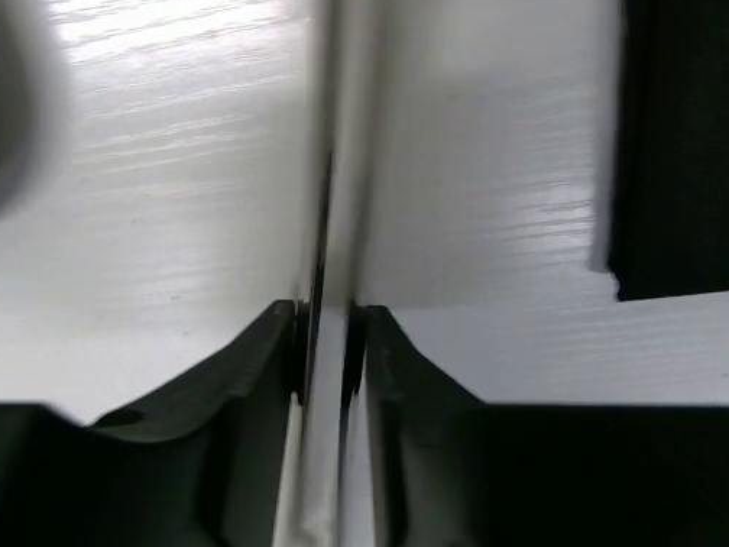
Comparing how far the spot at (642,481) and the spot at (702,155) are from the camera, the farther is the spot at (702,155).
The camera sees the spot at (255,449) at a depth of 95 millimeters.
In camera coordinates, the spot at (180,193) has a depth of 140 millimeters.
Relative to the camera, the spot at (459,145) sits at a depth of 136 millimeters.
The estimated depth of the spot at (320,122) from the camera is 133 millimeters.
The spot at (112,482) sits 47 millimeters from the camera.
